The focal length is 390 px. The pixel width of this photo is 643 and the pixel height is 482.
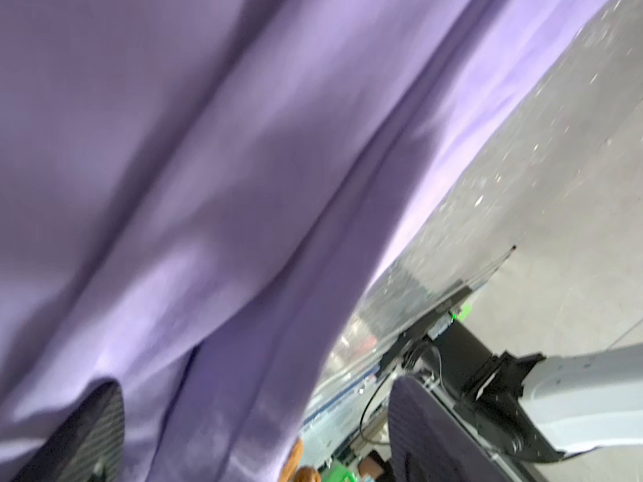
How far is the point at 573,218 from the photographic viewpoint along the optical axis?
727 millimetres

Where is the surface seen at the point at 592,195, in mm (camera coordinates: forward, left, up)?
(704, -420, 76)

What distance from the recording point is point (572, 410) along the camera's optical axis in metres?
0.41

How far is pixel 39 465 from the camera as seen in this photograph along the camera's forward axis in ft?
0.21

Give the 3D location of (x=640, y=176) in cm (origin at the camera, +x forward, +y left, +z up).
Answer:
(66.7, -46.5, 9.7)

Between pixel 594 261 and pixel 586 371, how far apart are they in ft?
1.32

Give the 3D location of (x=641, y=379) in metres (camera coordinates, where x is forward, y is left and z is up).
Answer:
(0.355, -0.232, -0.092)

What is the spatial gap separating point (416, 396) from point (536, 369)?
1.323 ft

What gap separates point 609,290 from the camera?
28.75 inches

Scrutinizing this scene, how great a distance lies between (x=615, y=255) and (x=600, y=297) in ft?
0.23

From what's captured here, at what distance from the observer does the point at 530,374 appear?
1.452 feet

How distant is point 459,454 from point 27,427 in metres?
0.08

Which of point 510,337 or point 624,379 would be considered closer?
point 624,379

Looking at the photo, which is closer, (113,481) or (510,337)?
(113,481)

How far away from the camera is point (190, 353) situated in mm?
109

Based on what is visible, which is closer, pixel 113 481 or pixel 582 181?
pixel 113 481

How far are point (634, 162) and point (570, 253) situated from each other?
160mm

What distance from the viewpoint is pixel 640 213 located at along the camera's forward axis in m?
0.68

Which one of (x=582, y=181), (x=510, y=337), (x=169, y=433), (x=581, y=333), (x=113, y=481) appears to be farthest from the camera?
(x=510, y=337)

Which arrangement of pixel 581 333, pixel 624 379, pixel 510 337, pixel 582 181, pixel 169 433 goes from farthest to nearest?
pixel 510 337 > pixel 581 333 > pixel 582 181 > pixel 624 379 > pixel 169 433

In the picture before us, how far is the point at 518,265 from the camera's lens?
0.79 meters

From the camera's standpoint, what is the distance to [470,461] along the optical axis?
78 mm

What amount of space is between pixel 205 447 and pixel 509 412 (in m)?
0.41
